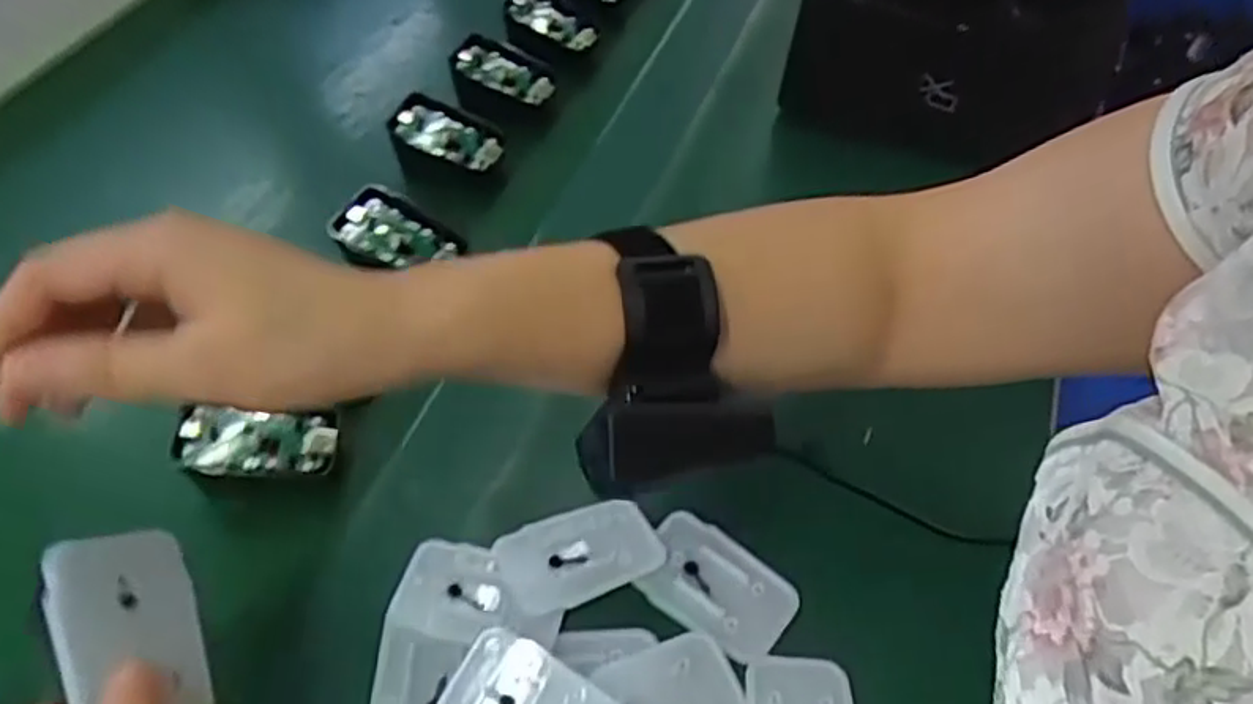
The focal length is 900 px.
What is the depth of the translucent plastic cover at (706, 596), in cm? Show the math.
Edge pixels: (656, 529), (789, 624)
True size ≈ 7.3 cm
Apparent size = √((789 - 656)² + (624 - 529)²) = 163 px
Depth = focal length × true size / apparent size = 900 × 7.3 / 163 = 40.3 cm
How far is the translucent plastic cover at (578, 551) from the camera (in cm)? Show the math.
Edge pixels: (505, 586), (649, 521)
True size ≈ 7.0 cm
Apparent size = √((649 - 505)² + (586 - 521)²) = 158 px
Depth = focal length × true size / apparent size = 900 × 7.0 / 158 = 39.9 cm
